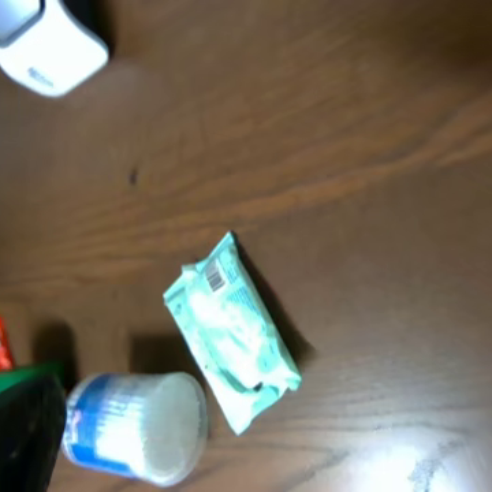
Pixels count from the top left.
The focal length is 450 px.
Could you work out how far sideways the hand needs to shift to line up with the pale green wipes packet at (215, 302), in inches? Roughly is fine. -> Maybe 2 inches left.
Please state the horizontal and vertical adjustment that aligns the gripper's axis with the small white scanner at (51, 52). Measure in inches. Roughly is fine. -> It needs 8 inches left and 3 inches up.
Going 9.2 inches along the direction the fingers point: short of the small white scanner at (51, 52) still? True or false? -> true
